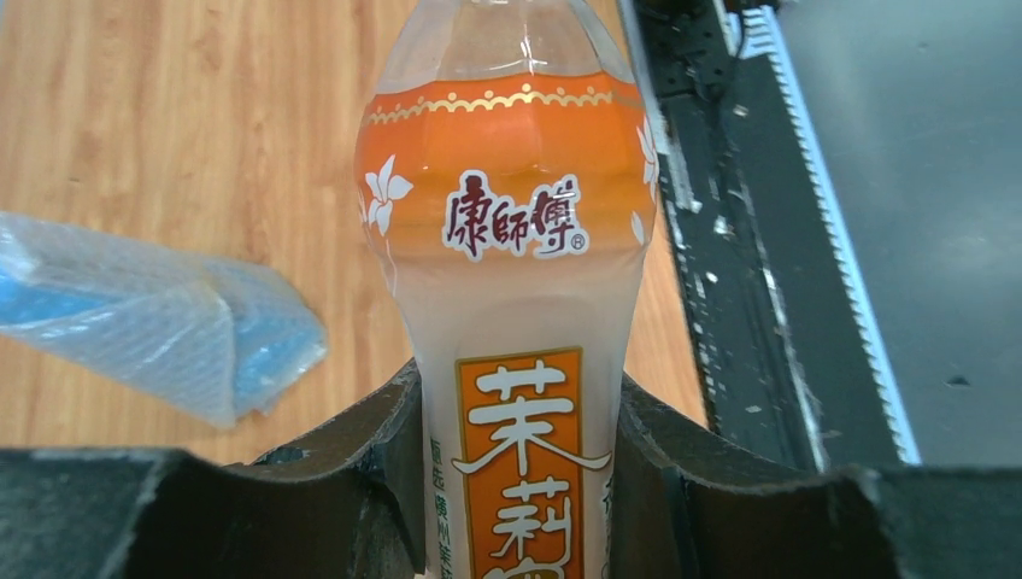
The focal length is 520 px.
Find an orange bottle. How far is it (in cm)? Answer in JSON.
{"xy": [505, 159], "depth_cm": 7.6}
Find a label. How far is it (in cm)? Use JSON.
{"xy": [523, 463], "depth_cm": 9.4}
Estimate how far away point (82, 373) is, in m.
0.474
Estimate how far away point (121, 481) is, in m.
0.033
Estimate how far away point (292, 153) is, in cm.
50.2
